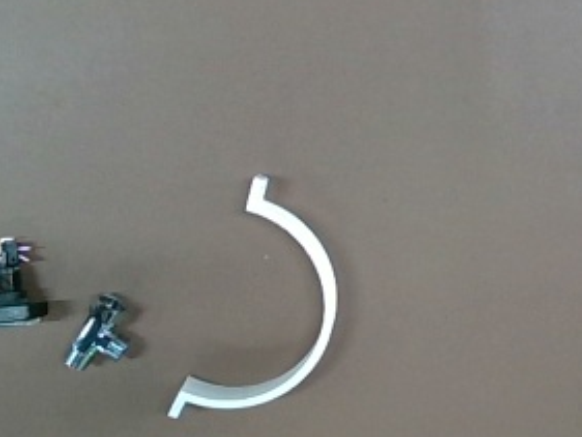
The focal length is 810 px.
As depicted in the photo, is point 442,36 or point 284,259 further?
point 284,259

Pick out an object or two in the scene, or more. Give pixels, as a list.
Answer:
- white half ring (328,297)

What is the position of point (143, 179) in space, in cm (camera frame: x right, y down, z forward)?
(-10.8, -3.0, 62.9)

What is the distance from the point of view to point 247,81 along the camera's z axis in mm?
606

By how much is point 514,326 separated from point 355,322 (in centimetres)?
12.4

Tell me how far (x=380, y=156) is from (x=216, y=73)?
5.36 inches

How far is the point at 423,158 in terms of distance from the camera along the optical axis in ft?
1.962

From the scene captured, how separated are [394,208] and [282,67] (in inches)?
5.30

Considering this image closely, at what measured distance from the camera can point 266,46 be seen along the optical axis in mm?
600

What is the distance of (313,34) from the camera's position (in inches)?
23.39

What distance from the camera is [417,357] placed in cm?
62.3

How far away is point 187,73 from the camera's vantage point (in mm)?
611

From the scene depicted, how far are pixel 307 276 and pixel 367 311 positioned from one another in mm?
54

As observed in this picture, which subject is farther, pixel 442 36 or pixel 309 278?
pixel 309 278

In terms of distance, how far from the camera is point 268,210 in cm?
61.2

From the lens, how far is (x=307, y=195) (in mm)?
614

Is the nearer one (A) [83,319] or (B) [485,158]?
(B) [485,158]

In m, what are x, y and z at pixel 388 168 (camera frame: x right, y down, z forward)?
(0.074, -0.038, 0.603)
